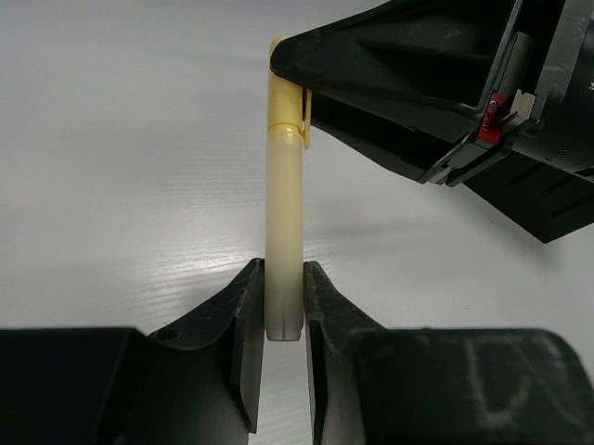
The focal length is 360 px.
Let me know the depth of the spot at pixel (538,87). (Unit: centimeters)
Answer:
12 centimeters
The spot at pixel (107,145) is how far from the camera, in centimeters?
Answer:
28 centimeters
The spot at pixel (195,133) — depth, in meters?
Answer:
0.32 meters
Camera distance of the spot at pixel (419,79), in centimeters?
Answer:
13 centimeters
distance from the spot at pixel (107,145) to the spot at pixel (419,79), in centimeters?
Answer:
24 centimeters
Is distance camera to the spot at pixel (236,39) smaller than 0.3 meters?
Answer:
No
